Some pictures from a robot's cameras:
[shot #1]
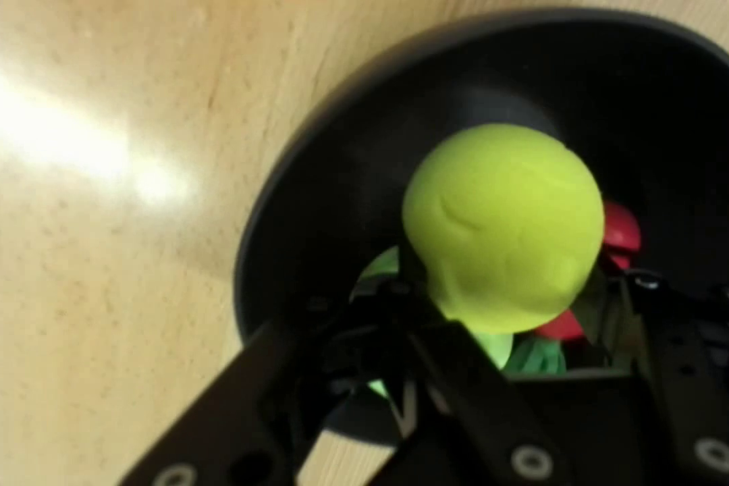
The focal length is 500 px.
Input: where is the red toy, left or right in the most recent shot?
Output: Right
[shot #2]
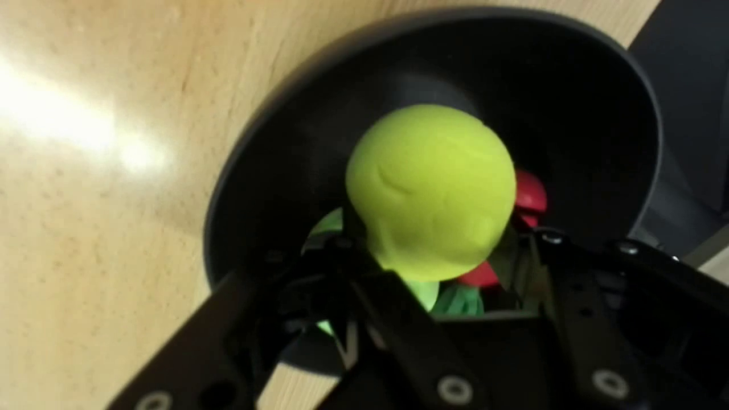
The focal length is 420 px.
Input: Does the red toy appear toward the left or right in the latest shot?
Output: Right
